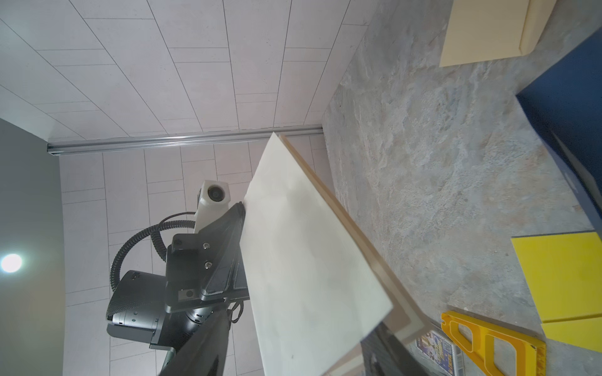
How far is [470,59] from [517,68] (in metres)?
0.061

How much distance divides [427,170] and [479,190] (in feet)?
0.302

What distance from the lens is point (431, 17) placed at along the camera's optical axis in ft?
1.120

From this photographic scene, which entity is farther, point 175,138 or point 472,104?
point 175,138

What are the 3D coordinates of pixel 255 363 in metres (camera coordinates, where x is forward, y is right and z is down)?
(0.704, -0.122, 0.513)

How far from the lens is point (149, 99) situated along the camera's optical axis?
23.65 inches

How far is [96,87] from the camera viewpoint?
533mm

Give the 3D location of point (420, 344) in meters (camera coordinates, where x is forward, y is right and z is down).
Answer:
(0.427, 0.262, 0.275)

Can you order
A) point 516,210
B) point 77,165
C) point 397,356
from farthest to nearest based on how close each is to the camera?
point 77,165 > point 516,210 > point 397,356

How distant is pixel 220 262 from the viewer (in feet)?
0.727

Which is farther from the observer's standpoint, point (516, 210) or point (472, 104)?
point (472, 104)

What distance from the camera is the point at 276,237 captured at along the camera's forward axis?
0.153m

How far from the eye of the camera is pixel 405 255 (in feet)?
1.539

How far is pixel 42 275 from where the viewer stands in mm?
622

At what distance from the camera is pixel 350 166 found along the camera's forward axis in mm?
670

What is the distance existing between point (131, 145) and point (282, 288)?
88.7cm

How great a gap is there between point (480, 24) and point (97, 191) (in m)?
1.059
